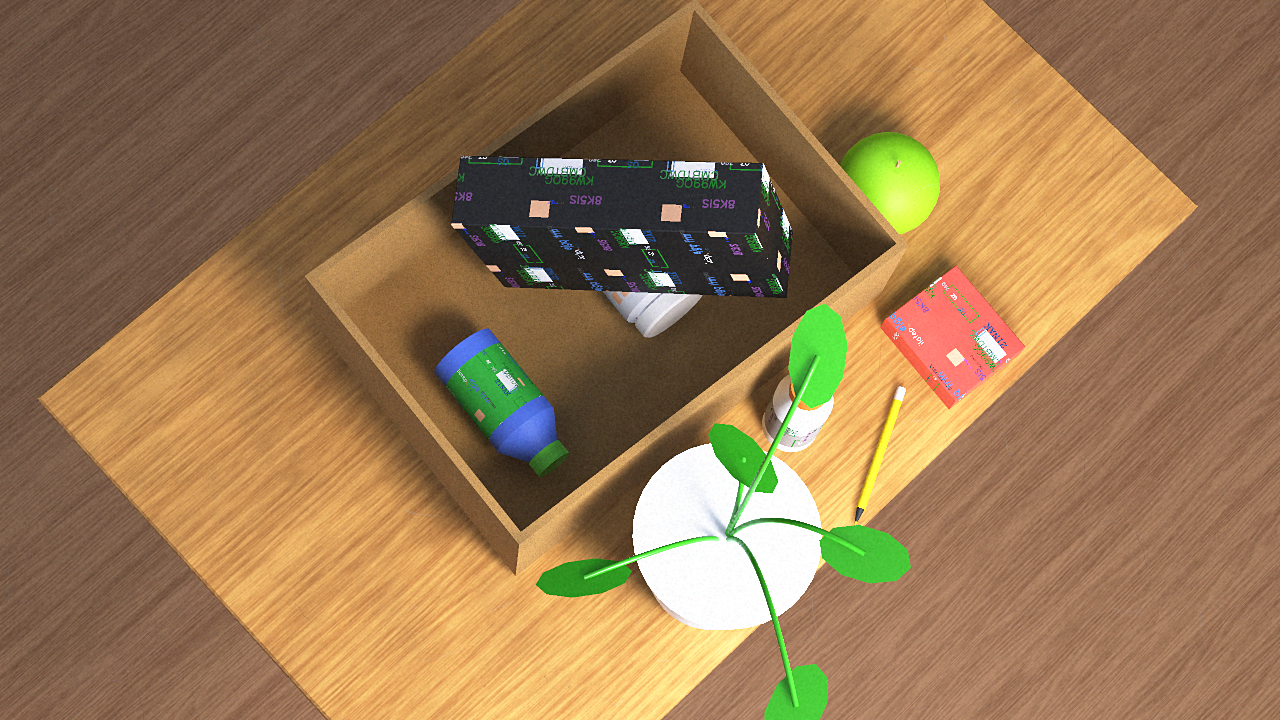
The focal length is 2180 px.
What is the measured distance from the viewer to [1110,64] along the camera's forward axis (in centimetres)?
290.6

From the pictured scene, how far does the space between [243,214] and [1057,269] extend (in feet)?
4.181

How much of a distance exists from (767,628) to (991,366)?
96.6cm

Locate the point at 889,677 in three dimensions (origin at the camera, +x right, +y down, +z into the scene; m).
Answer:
(0.303, 0.386, 2.647)

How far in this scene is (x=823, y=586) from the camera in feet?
8.770

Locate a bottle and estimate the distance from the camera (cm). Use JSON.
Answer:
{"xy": [502, 401], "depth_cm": 167.8}

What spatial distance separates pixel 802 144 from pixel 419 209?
30.4cm

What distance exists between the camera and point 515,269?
168.1 cm

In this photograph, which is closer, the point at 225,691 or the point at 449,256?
the point at 449,256

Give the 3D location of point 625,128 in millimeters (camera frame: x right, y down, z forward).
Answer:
(-12, -192, 1810)

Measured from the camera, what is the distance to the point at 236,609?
1675 millimetres

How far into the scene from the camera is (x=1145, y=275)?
2.823 meters

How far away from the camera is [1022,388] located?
9.075 feet

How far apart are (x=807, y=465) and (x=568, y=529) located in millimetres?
203

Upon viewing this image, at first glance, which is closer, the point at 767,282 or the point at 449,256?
the point at 767,282

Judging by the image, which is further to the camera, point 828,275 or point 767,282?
point 828,275

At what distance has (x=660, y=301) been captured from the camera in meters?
1.703

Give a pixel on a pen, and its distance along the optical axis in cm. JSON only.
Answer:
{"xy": [879, 452], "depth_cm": 174.2}

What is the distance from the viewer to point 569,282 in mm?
1698
